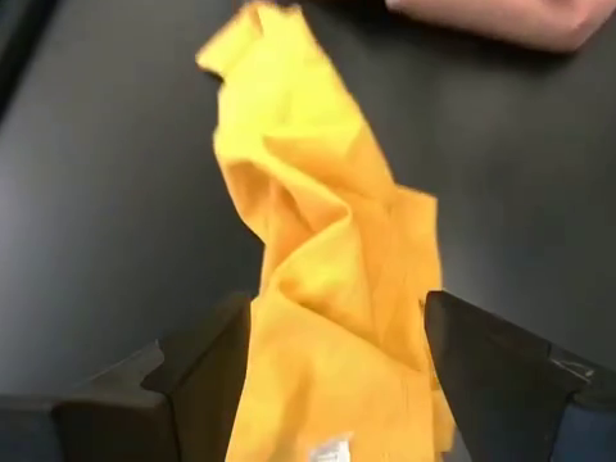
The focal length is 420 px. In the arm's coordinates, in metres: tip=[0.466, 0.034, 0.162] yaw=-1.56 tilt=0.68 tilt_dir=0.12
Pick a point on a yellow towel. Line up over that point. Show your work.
Yellow towel: at (342, 383)
Going straight down, the gripper lands at: (340, 341)
Offset right in the picture ≈ 0.000 m
Offset up in the picture ≈ -0.020 m
Picture right, in the arm's axes = (cos(yaw), sin(yaw)) = (cos(-1.56), sin(-1.56)) = (0.011, -1.000)
Picture up, in the arm's axes = (-sin(yaw), cos(yaw)) = (1.000, 0.011)
Move = offset right * picture right + offset up * picture up = 0.000 * (0.011, -1.000) + (-0.020) * (1.000, 0.011) = (-0.020, 0.000) m
Target = tip + move = (0.466, 0.034) + (-0.020, 0.000) = (0.446, 0.034) m
Length of the move = sqrt((-0.020)^2 + 0.000^2) = 0.02000 m
Lined up already (within 0.02 m)? 0.02000 >= 0.02, so no
